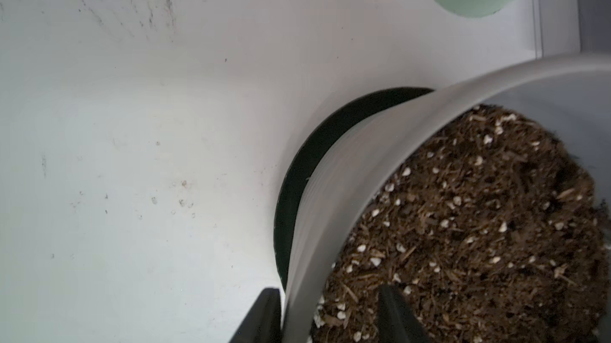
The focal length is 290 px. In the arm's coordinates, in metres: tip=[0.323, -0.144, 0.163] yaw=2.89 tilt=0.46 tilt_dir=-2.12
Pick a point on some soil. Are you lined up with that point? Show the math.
Soil: pixel (483, 229)
Where the gripper would land: (307, 194)
Error right in the picture ≈ 0.087 m
Error up in the picture ≈ 0.004 m
Picture right, in the arm's axes = (cos(yaw), sin(yaw)) = (cos(2.89), sin(2.89)) = (-0.969, 0.249)
Picture up, in the arm's axes = (-sin(yaw), cos(yaw)) = (-0.249, -0.969)
Move = error right × picture right + error up × picture up = 0.087 × (-0.969, 0.249) + 0.004 × (-0.249, -0.969) = (-0.085, 0.018) m
Target = tip + move = (0.323, -0.144) + (-0.085, 0.018) = (0.238, -0.126) m
Distance to move = √((-0.085)² + 0.018²) = 0.087 m
Lined up (within 0.02 m)? 0.087 ≥ 0.02, so no
